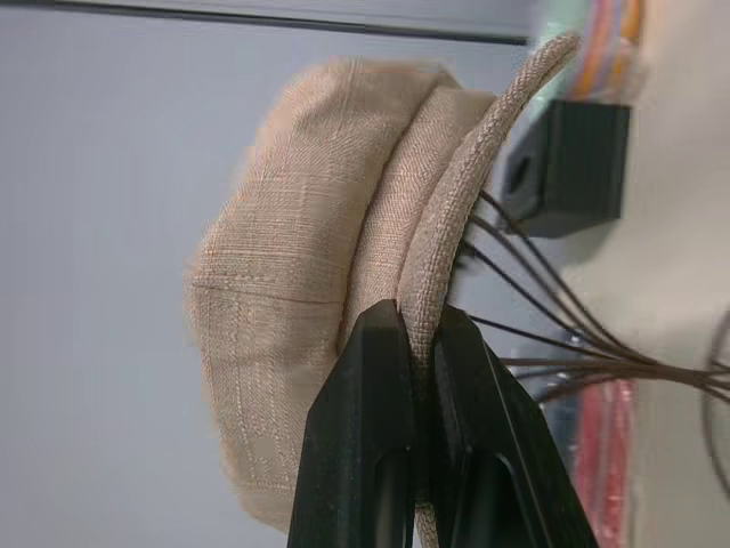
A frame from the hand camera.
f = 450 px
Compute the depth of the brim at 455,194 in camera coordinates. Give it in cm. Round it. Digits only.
8

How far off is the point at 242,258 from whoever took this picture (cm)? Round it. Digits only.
11

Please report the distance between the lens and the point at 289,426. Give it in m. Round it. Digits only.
0.11

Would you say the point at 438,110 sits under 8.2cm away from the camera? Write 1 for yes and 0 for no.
0

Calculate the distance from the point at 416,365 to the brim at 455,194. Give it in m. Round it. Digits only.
0.03

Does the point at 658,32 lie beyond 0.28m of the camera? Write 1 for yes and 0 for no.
1

